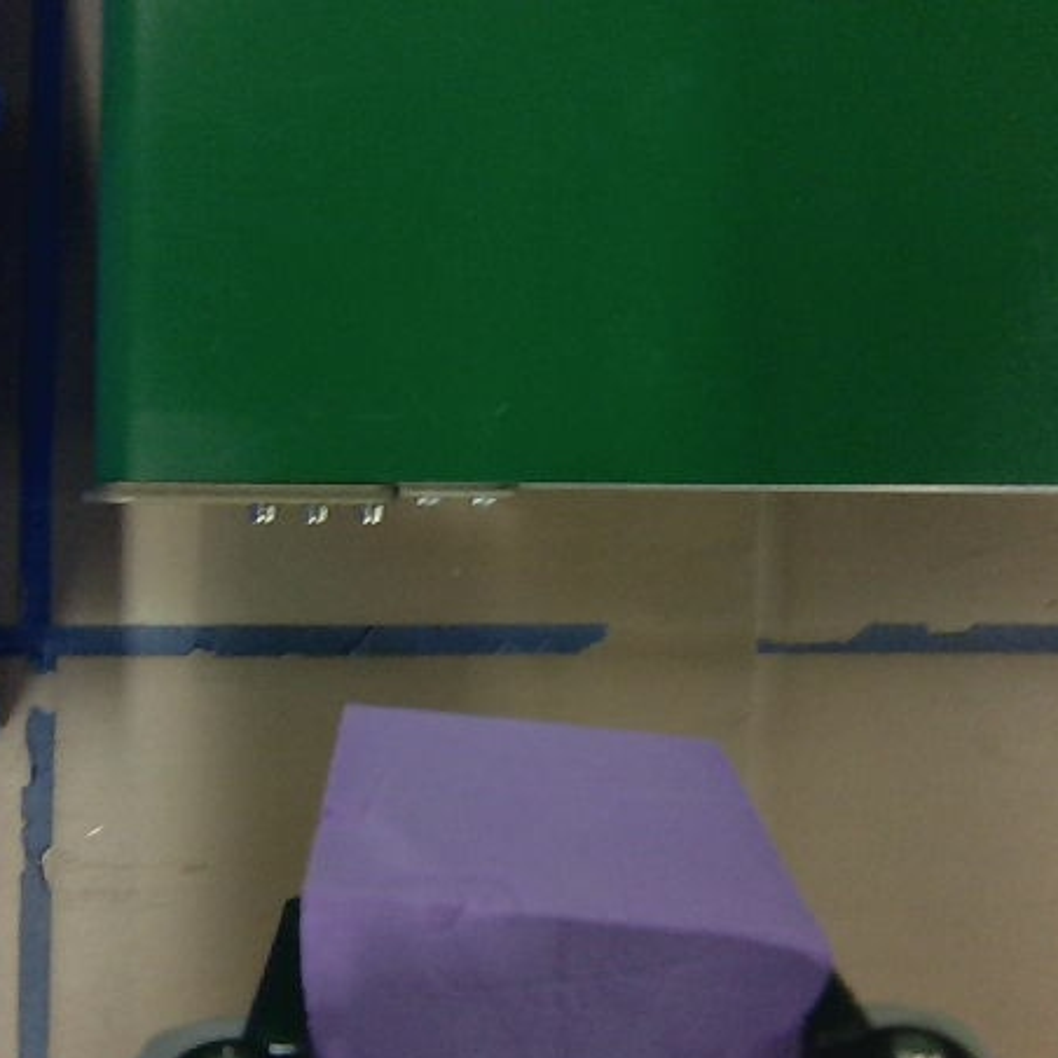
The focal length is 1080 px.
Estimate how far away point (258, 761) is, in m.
0.352
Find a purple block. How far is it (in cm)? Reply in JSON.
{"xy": [562, 930], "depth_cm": 11.8}
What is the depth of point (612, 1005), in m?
0.119
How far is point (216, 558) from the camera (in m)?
0.350
